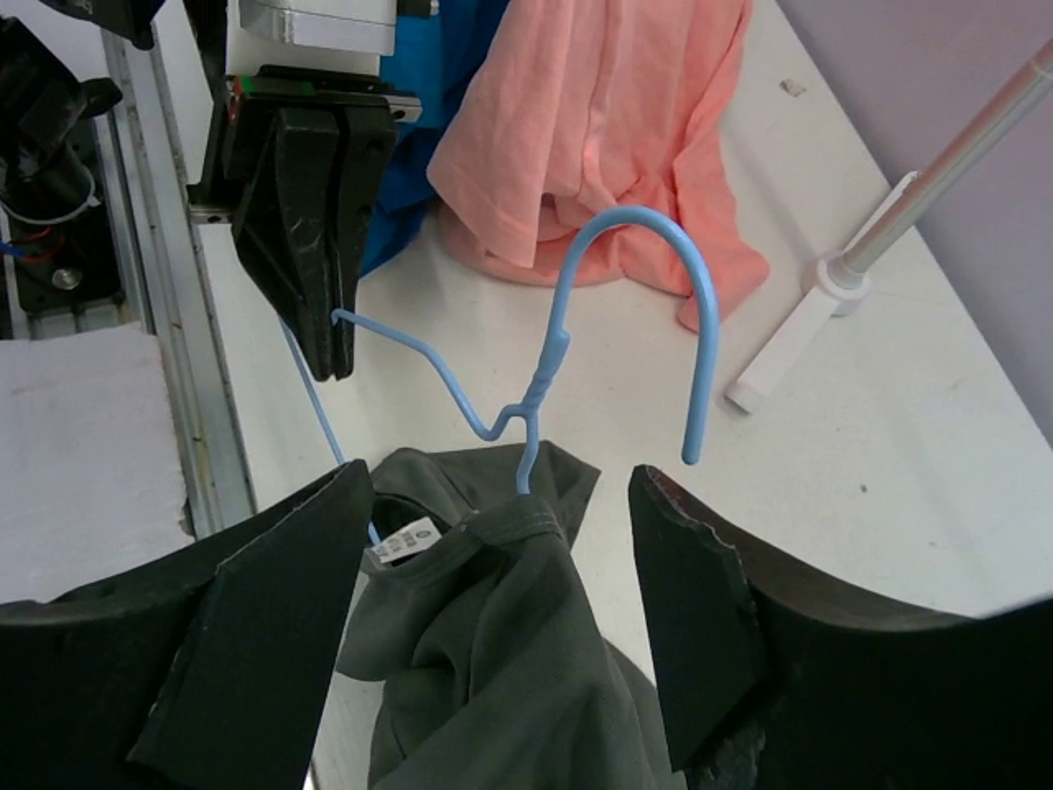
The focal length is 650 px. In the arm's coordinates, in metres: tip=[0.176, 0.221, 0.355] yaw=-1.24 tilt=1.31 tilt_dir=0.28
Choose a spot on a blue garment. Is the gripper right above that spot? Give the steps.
Blue garment: pixel (440, 50)
Spot straight below the gripper: (463, 545)
Offset right in the picture ≈ -0.022 m
Offset up in the picture ≈ 0.296 m
Picture right, in the arm's axes = (cos(yaw), sin(yaw)) = (cos(-1.24), sin(-1.24)) = (0.325, -0.946)
Picture up, in the arm's axes = (-sin(yaw), cos(yaw)) = (0.946, 0.325)
Move = offset right × picture right + offset up × picture up = -0.022 × (0.325, -0.946) + 0.296 × (0.946, 0.325) = (0.273, 0.117) m
Target = tip + move = (0.176, 0.221) + (0.273, 0.117) = (0.449, 0.338) m
Distance to move = √(0.273² + 0.117²) = 0.297 m
Lined up (within 0.02 m)? 0.297 ≥ 0.02, so no
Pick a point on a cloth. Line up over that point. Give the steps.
Cloth: pixel (598, 99)
Spot straight below the gripper: (463, 545)
Offset right in the picture ≈ 0.077 m
Offset up in the picture ≈ 0.293 m
Picture right, in the arm's axes = (cos(yaw), sin(yaw)) = (cos(-1.24), sin(-1.24)) = (0.325, -0.946)
Picture up, in the arm's axes = (-sin(yaw), cos(yaw)) = (0.946, 0.325)
Move = offset right × picture right + offset up × picture up = 0.077 × (0.325, -0.946) + 0.293 × (0.946, 0.325) = (0.302, 0.022) m
Target = tip + move = (0.176, 0.221) + (0.302, 0.022) = (0.478, 0.243) m
Distance to move = √(0.302² + 0.022²) = 0.303 m
Lined up already (within 0.02 m)? 0.303 ≥ 0.02, so no
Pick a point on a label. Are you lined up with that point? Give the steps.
Label: pixel (403, 542)
Spot straight below the gripper: (463, 545)
Offset right in the picture ≈ -0.019 m
Offset up in the picture ≈ 0.016 m
Picture right, in the arm's axes = (cos(yaw), sin(yaw)) = (cos(-1.24), sin(-1.24)) = (0.325, -0.946)
Picture up, in the arm's axes = (-sin(yaw), cos(yaw)) = (0.946, 0.325)
Move = offset right × picture right + offset up × picture up = -0.019 × (0.325, -0.946) + 0.016 × (0.946, 0.325) = (0.009, 0.023) m
Target = tip + move = (0.176, 0.221) + (0.009, 0.023) = (0.185, 0.244) m
Distance to move = √(0.009² + 0.023²) = 0.025 m
Lined up (within 0.02 m)? 0.025 ≥ 0.02, so no
